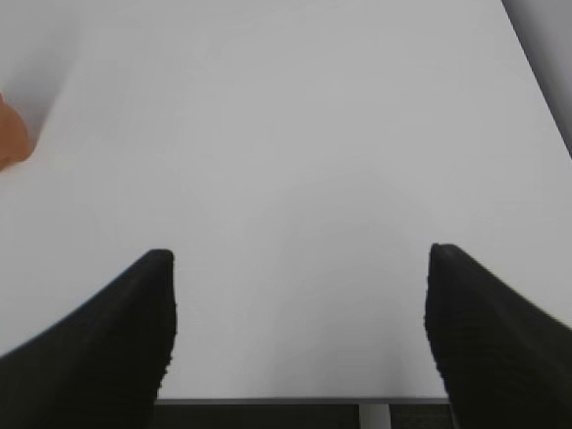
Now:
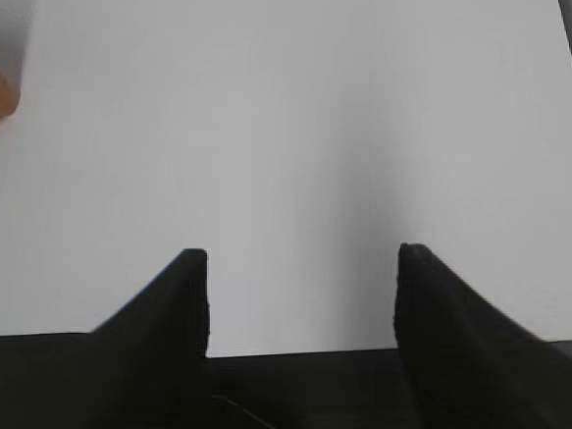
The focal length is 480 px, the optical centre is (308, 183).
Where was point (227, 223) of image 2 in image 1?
[214, 251]
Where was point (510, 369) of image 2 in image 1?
on the gripper
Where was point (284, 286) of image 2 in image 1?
[269, 317]
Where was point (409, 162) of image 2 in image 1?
[402, 204]
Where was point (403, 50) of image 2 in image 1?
[393, 115]
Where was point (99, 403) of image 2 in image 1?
on the gripper
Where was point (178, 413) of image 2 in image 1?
on the gripper
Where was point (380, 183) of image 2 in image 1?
[374, 221]
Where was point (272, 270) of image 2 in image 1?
[257, 300]
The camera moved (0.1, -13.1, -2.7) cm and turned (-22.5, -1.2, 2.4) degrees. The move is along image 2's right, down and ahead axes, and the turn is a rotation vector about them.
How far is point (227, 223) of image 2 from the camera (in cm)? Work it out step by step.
Same point in image 1: (214, 251)
Lens distortion: small
Corrected for the turn = (214, 251) rotated by (22.5, 1.2, -2.4) degrees = (222, 63)
Shift in y = 63 − 223 = -160 px
Pixels from centre = 63 − 183 = -120 px
Depth = (focal length × move down − pixels from centre × move ahead) / shift = (480 × (-13.1) − (-120) × (-2.7)) / (-160) = (-6288 − 324) / (-160) = -6612 / (-160) = 41.3 cm
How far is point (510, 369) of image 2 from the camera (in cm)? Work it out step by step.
Same point in image 1: it moves with the camera, so can't triangulate
Depth by eye ≈ 6.9 cm
